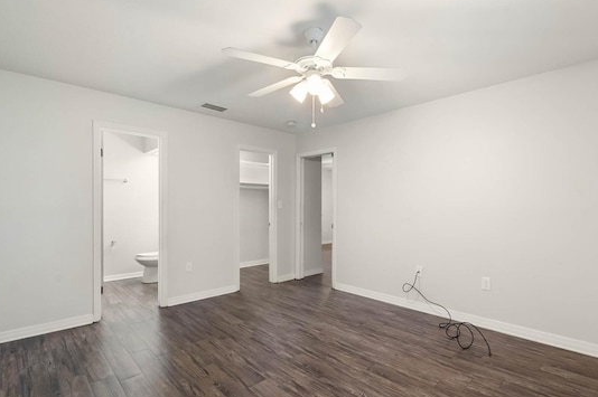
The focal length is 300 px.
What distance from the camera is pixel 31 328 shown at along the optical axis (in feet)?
9.78

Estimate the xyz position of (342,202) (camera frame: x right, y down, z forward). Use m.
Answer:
(0.66, 0.08, 4.56)

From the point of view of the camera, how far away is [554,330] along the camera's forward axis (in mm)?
2613

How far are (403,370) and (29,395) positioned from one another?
2.61m

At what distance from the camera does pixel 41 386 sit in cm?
214

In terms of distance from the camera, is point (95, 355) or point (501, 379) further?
point (95, 355)

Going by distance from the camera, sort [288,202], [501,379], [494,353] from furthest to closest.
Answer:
[288,202]
[494,353]
[501,379]

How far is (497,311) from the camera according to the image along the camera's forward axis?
9.72 ft

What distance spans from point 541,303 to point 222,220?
382 cm

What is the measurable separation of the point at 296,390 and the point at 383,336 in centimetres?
121

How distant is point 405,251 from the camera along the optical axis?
3.76 m

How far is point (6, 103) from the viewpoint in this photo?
2.97 m

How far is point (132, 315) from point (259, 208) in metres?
3.51

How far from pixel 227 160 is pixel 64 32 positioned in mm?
2342

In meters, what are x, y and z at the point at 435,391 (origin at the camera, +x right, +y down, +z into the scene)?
(0.93, 1.32, 1.97)

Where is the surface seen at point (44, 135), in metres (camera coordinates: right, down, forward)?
(-2.50, -0.61, 3.13)

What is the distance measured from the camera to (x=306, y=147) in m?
5.11

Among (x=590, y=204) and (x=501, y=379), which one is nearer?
(x=501, y=379)

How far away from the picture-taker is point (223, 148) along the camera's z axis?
444cm

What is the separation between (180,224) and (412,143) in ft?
10.3

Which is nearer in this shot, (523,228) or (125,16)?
(125,16)

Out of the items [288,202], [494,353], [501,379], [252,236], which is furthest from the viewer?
[252,236]

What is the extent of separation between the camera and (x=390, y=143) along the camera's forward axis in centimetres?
398
